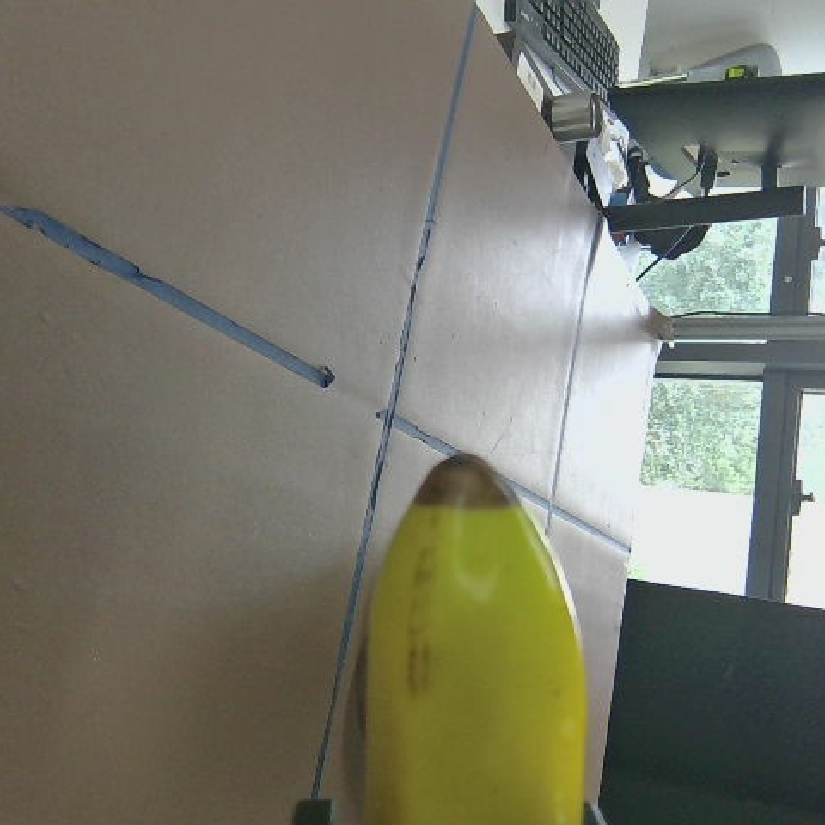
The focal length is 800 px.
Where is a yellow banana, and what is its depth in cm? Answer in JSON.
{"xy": [473, 679], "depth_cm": 12.2}
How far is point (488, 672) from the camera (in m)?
0.122
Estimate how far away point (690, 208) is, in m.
1.174
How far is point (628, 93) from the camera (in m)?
0.977
